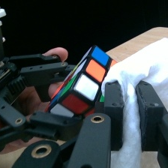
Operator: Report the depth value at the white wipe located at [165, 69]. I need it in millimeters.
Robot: Approximately 96 millimeters
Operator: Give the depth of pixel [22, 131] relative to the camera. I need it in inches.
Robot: Approximately 5.2 inches
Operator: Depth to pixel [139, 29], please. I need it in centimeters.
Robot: Approximately 131.8 centimeters
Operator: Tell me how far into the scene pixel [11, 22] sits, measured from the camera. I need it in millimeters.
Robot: Approximately 875 millimeters
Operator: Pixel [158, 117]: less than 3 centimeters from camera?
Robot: No
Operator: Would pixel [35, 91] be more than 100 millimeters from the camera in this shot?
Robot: Yes
